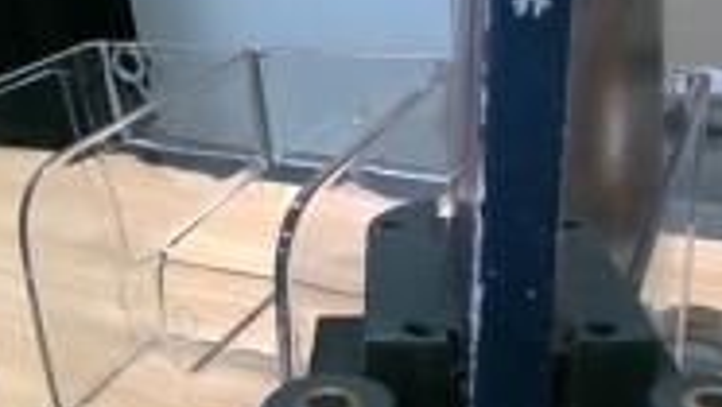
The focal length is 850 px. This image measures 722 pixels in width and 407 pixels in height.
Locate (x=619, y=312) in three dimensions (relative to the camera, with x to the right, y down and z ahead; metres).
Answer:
(0.025, 0.011, 0.082)

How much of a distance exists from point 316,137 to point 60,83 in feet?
0.336

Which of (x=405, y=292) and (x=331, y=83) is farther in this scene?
(x=331, y=83)

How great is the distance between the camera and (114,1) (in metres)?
1.728

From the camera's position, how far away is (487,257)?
7.2 centimetres

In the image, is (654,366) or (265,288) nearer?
(654,366)

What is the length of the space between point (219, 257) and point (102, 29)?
55.83 inches

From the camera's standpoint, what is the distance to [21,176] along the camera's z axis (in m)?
0.326

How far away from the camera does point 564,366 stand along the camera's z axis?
7.7 cm

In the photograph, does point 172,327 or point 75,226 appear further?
point 172,327

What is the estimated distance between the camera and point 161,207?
1.115 feet

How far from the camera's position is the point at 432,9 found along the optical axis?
5.221 feet

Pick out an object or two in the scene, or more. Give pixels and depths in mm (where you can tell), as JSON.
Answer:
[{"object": "magazine", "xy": [522, 141], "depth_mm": 70}, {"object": "clear holder", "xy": [60, 277]}]

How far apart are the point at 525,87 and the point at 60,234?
204 mm

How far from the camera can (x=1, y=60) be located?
1.719m

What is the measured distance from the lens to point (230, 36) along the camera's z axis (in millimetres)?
1825

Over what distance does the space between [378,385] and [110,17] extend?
1784 millimetres

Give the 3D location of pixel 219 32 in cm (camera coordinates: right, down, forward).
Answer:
(-30.2, -36.6, 183.2)
